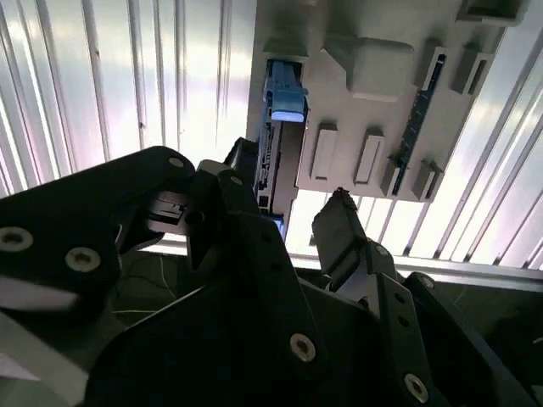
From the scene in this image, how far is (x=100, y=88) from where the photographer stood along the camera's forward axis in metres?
0.33

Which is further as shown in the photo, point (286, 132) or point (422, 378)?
point (286, 132)

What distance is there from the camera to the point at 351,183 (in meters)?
0.36

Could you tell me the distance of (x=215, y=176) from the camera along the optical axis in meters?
0.11

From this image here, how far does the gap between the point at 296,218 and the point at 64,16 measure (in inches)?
11.83

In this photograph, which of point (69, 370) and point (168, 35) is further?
point (168, 35)

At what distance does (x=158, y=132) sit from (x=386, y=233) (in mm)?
287

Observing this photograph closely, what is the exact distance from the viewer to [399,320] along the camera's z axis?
0.275 feet

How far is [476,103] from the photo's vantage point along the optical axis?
12.83 inches

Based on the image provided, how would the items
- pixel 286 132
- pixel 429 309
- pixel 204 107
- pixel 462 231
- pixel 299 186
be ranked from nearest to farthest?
pixel 429 309
pixel 286 132
pixel 204 107
pixel 299 186
pixel 462 231

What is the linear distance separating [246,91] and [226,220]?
10.09 inches

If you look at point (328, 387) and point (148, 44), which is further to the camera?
point (148, 44)

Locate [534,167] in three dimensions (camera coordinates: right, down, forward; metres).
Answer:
(0.286, -0.037, 0.359)

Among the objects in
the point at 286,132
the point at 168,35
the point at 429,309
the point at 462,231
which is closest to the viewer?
the point at 429,309

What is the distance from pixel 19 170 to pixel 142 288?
1.31 meters

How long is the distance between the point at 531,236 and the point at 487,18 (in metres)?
0.28

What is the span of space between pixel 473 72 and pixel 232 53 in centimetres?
20.9

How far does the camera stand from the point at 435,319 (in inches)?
4.05

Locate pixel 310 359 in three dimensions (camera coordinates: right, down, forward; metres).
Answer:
(0.008, 0.029, 0.062)

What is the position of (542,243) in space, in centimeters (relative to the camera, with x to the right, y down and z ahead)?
(33.7, 5.2, 41.1)

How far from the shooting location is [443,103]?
0.32 meters

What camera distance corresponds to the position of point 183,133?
349 millimetres

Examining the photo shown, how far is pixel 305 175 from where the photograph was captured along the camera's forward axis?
358mm
